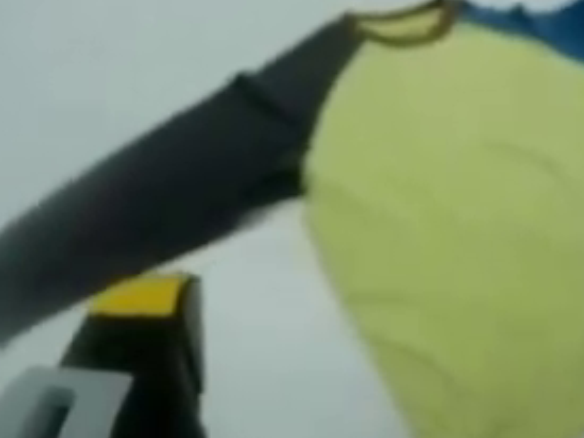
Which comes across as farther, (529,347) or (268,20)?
(268,20)

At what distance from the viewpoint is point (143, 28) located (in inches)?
18.34

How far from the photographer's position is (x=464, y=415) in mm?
245

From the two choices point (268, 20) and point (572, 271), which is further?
point (268, 20)

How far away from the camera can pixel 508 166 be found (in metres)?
0.334

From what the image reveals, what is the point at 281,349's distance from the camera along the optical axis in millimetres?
282

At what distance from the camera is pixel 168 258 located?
0.317 metres

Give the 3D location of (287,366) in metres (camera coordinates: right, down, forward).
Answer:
(-0.008, 0.093, 0.276)

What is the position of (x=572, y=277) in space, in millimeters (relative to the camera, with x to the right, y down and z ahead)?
(192, 52, 278)

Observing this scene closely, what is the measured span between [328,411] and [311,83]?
27.8 centimetres

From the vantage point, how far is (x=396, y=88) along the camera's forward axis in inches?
15.27

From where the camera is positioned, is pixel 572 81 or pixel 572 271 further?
pixel 572 81

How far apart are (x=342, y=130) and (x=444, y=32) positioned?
0.183 m

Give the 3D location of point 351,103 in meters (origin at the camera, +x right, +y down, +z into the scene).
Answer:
(0.051, -0.101, 0.383)

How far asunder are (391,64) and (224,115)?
16.8 cm

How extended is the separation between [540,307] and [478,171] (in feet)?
0.399

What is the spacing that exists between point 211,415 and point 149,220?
0.147m

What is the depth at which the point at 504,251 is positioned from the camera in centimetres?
29.6

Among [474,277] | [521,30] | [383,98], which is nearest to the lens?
[474,277]

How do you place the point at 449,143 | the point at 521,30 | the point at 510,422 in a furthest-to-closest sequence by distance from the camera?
1. the point at 521,30
2. the point at 449,143
3. the point at 510,422

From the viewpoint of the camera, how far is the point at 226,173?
13.85 inches

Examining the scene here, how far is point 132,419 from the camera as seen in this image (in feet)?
0.240

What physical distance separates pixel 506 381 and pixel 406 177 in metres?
0.167
